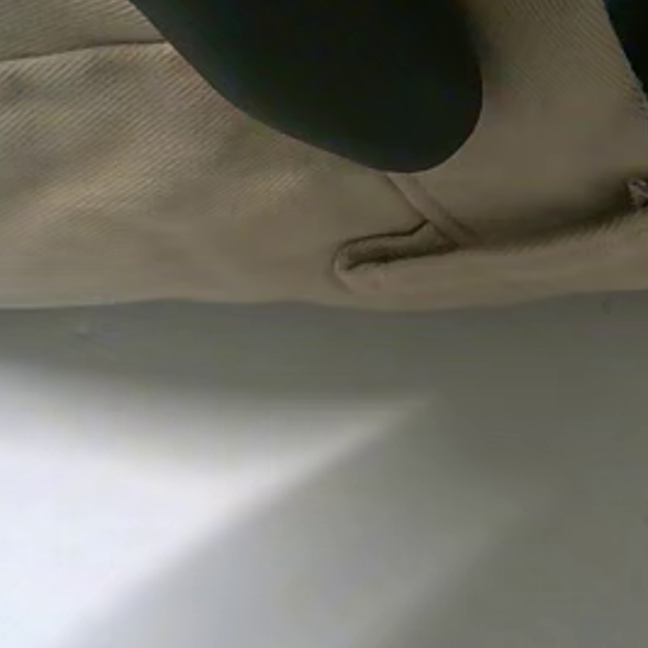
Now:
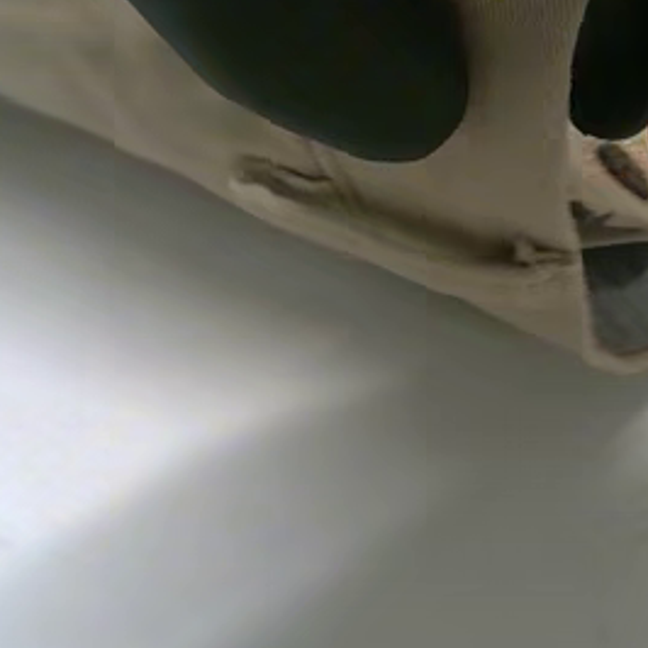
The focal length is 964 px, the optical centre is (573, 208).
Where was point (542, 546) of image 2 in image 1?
[541, 590]
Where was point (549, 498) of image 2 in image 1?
[546, 536]
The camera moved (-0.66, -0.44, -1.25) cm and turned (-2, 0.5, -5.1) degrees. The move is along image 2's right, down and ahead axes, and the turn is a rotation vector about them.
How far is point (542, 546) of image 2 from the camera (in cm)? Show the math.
Match in image 1: (541, 590)
Lens distortion: small
Without the rotation = (541, 590) rotated by (2, -0.5, 5.1) degrees = (501, 547)
Parallax in x = 501 - 542 = -41 px
Pixels from centre = 501 - 573 = -72 px
Depth = (focal length × move right - pixels from centre × move ahead) / parallax = (964 × (-0.66) - (-72) × (-1.25)) / (-41) = (-636.24 - 90) / (-41) = -726.24 / (-41) = 17.7 cm
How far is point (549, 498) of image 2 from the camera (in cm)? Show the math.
Match in image 1: (546, 536)
Lens distortion: small
Without the rotation = (546, 536) rotated by (2, -0.5, 5.1) degrees = (511, 495)
Parallax in x = 511 - 549 = -38 px
Pixels from centre = 511 - 573 = -62 px
Depth = (focal length × move right - pixels from centre × move ahead) / parallax = (964 × (-0.66) - (-62) × (-1.25)) / (-38) = (-636.24 - 77.5) / (-38) = -713.74 / (-38) = 18.8 cm
